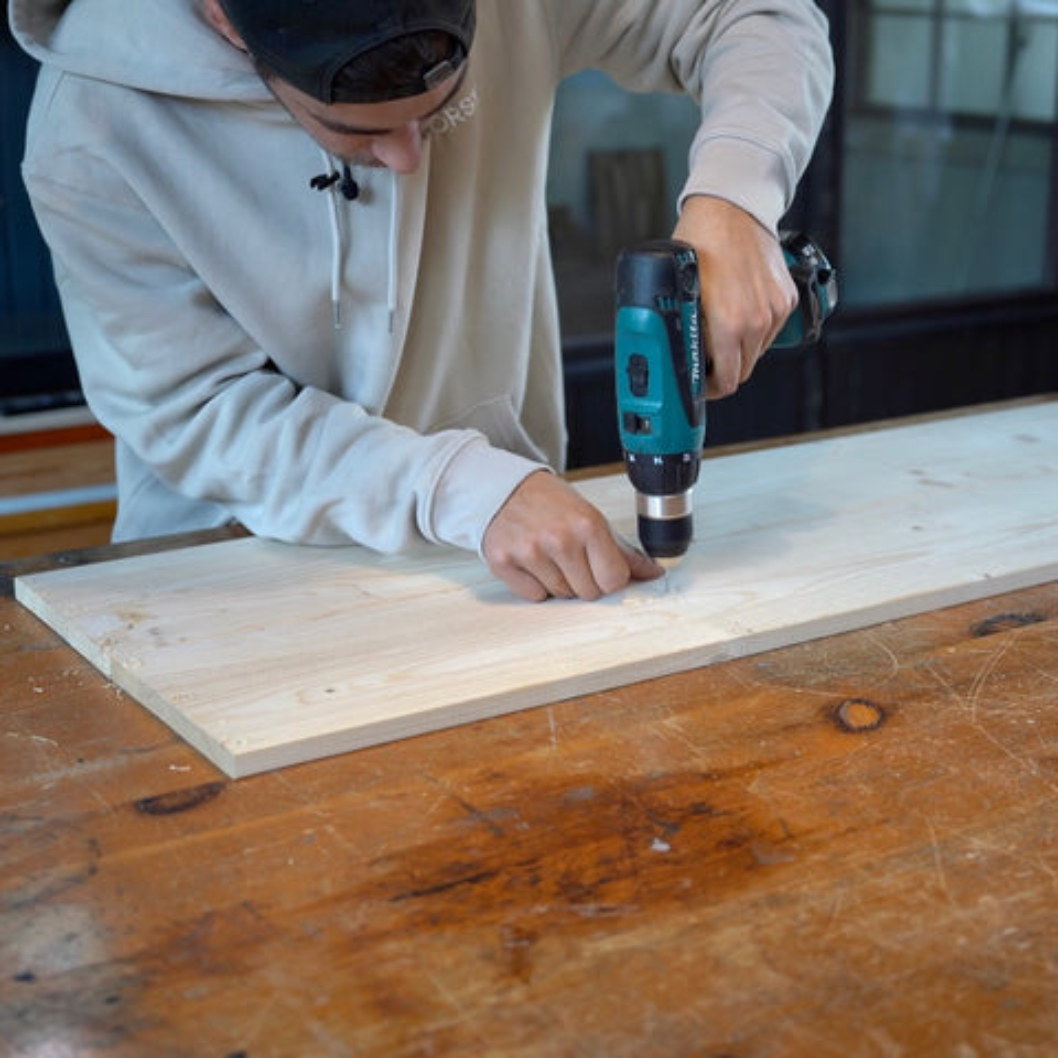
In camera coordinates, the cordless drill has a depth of 1.3 m.
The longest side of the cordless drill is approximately 0.2 m.
